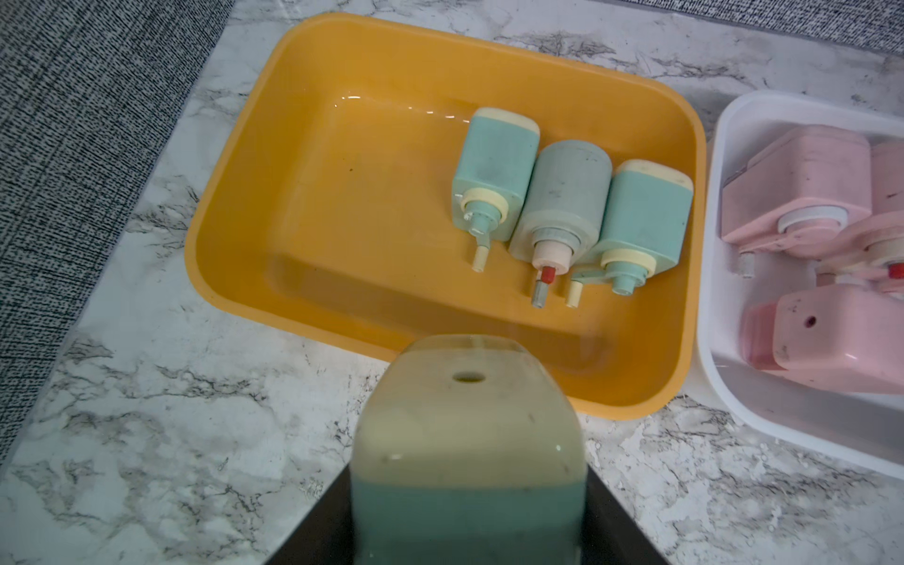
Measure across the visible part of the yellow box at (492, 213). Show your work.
True span ≈ 35.4 cm
Opposite edges: (227, 143), (699, 268)
Apparent span = √((699 - 227)² + (268 - 143)²) = 488 px
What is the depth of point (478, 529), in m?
0.063
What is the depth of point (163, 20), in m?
0.351
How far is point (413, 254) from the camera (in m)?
0.286
